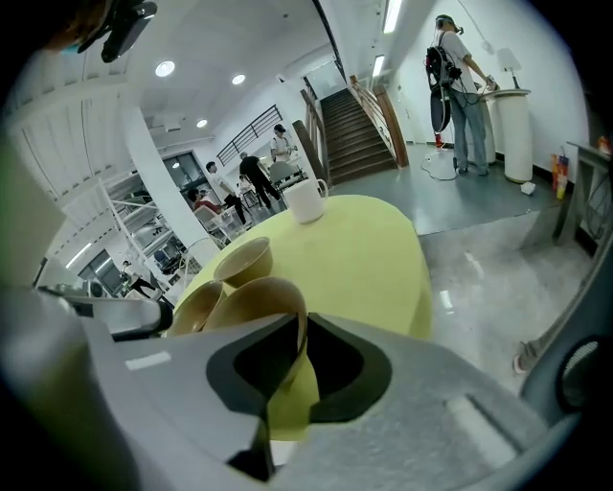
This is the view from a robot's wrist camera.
[INFO] less depth (the white cup seen at [307, 201] vs the surface at [370, 211]): the surface at [370, 211]
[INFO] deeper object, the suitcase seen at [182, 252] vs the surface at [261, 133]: not in this picture
